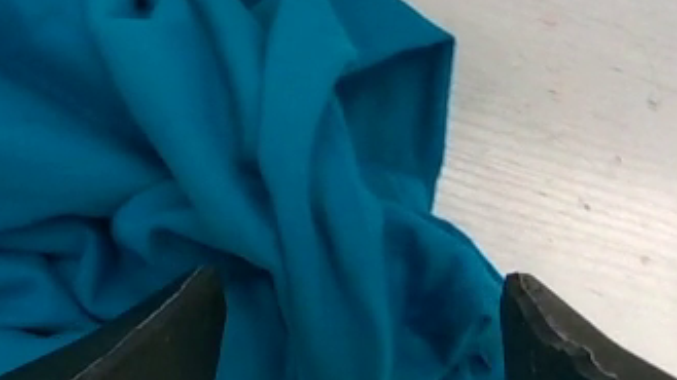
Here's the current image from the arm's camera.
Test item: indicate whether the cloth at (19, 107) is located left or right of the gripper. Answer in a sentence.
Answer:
I'd say left.
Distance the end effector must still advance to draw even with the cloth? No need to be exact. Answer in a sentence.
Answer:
That'd be 7 centimetres.
